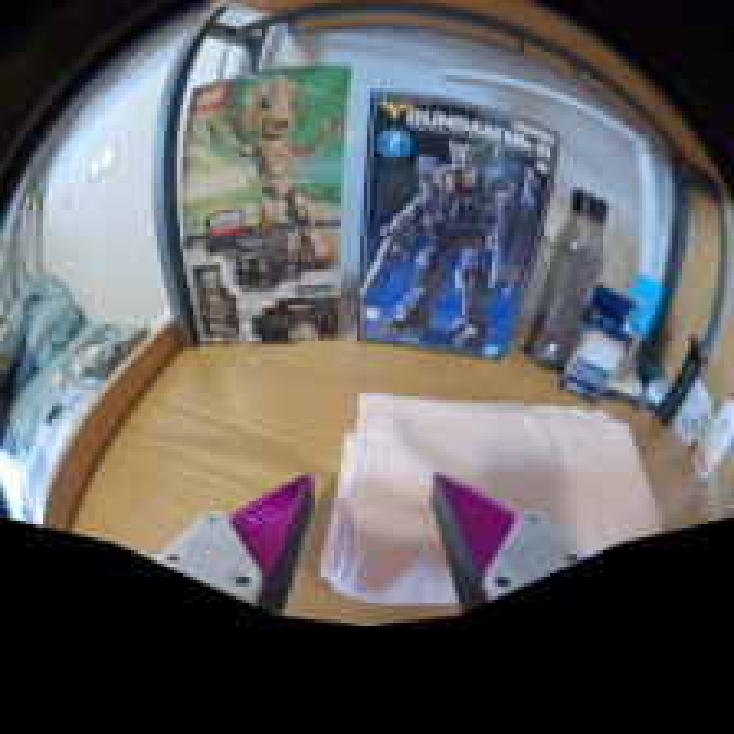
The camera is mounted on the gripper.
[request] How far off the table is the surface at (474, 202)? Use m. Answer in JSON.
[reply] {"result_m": 0.196}
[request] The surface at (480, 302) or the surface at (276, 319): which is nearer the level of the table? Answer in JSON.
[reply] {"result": "surface at (276, 319)"}
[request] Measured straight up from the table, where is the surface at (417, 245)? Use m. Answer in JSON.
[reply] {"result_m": 0.138}
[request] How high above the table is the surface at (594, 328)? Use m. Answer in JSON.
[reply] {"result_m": 0.100}
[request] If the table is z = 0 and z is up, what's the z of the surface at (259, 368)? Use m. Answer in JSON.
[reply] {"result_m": 0.000}
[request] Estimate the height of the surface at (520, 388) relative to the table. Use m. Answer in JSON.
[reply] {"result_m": 0.000}
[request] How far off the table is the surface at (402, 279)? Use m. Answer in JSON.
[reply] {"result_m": 0.096}
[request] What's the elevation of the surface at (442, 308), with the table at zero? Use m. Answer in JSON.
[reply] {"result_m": 0.067}
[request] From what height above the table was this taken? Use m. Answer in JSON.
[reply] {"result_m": 0.211}
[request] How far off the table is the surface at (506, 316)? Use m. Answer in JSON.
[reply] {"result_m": 0.070}
